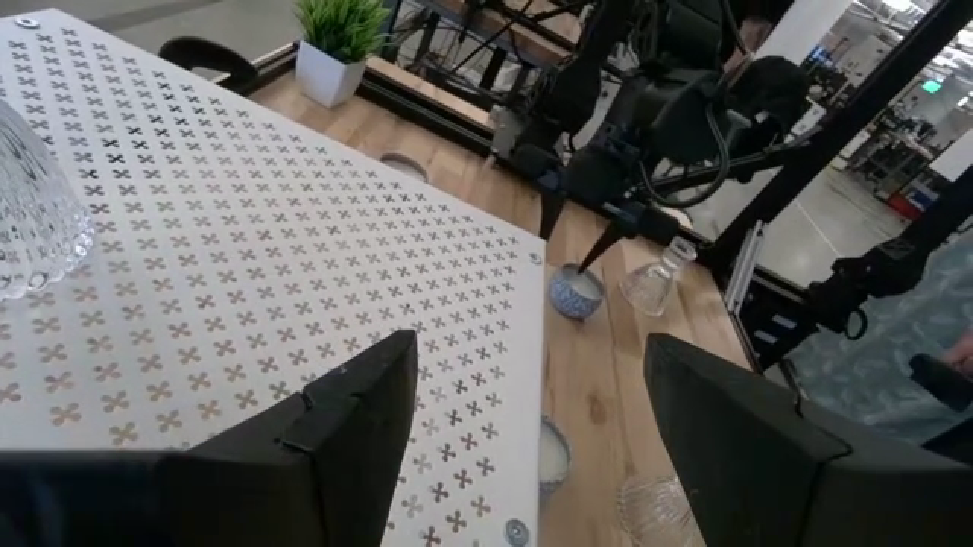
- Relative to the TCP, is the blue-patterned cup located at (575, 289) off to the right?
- yes
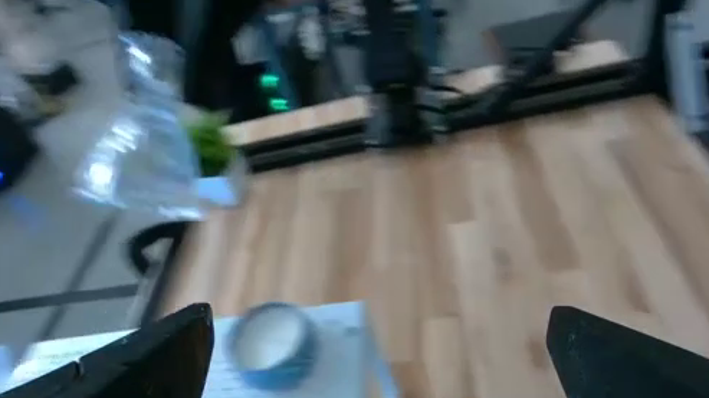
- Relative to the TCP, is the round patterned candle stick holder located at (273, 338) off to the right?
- no
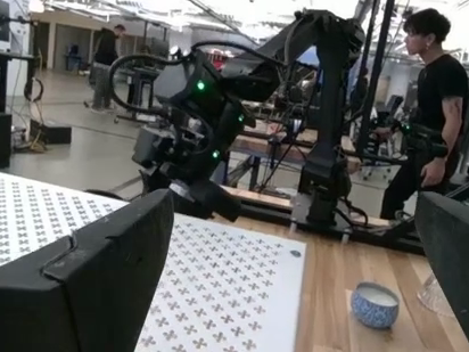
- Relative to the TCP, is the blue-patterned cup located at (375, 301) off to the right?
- yes
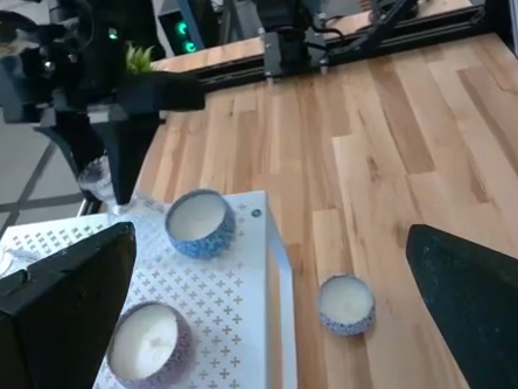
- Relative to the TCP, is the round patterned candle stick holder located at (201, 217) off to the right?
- no
